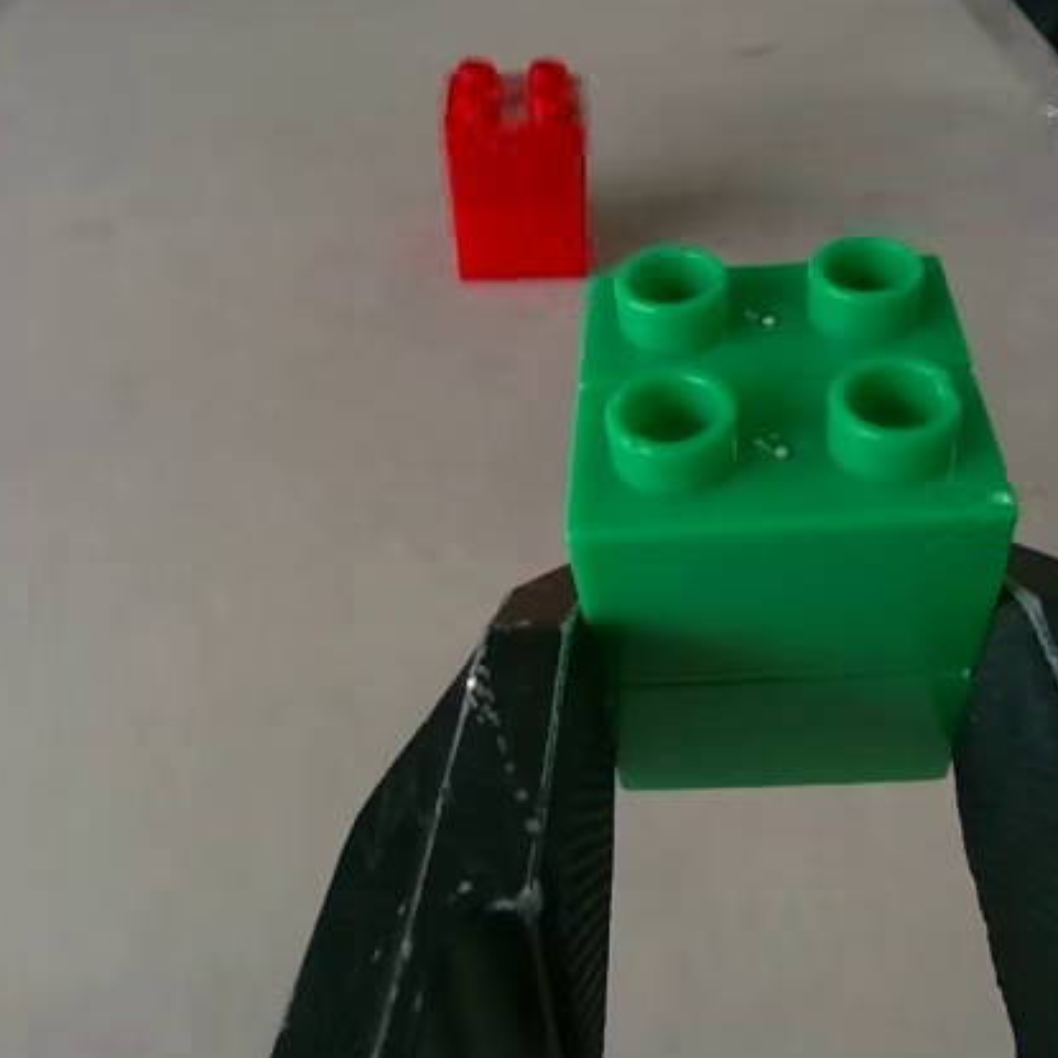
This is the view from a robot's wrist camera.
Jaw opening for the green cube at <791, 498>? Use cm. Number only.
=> 3.2
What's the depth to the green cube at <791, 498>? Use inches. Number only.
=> 2.9
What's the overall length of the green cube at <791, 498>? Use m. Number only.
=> 0.048
